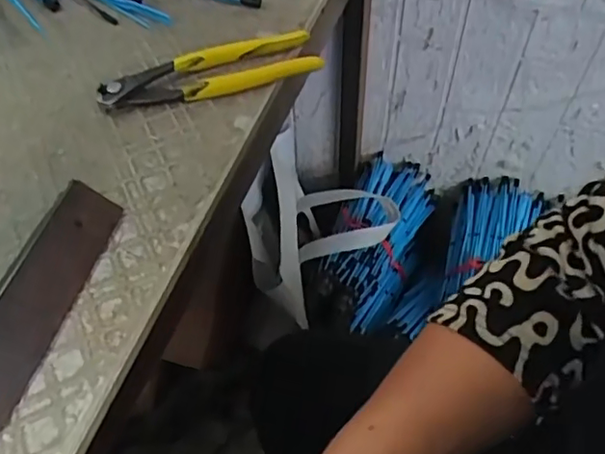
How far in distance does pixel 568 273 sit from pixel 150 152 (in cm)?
27.2

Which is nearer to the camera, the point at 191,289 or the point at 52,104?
the point at 52,104

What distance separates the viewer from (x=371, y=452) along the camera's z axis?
10.79 inches

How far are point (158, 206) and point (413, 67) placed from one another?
0.53 m

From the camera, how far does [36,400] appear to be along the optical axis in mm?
284

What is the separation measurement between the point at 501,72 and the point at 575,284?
50.0 cm

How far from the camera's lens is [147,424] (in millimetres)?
847

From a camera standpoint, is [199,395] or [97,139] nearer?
[97,139]

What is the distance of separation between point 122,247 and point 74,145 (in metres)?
0.10

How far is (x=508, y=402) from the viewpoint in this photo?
0.944 ft

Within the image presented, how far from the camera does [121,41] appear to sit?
1.514 feet

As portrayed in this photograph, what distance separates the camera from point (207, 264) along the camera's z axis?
0.81 m

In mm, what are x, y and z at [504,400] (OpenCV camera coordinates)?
(103, 89, 287)

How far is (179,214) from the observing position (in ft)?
1.16

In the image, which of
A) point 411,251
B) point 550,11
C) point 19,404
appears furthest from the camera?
point 411,251

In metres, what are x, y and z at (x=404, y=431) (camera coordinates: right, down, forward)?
(0.050, 0.102, 0.278)

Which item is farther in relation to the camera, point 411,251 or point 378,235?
point 411,251

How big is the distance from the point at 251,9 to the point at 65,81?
0.16 meters

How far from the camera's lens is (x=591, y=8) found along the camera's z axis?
0.61m

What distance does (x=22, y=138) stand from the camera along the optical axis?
399 millimetres

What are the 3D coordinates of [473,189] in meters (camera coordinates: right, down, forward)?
(0.273, -0.059, 0.893)

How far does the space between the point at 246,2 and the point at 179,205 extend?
220mm

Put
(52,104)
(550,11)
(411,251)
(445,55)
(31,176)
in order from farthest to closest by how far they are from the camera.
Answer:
1. (411,251)
2. (445,55)
3. (550,11)
4. (52,104)
5. (31,176)
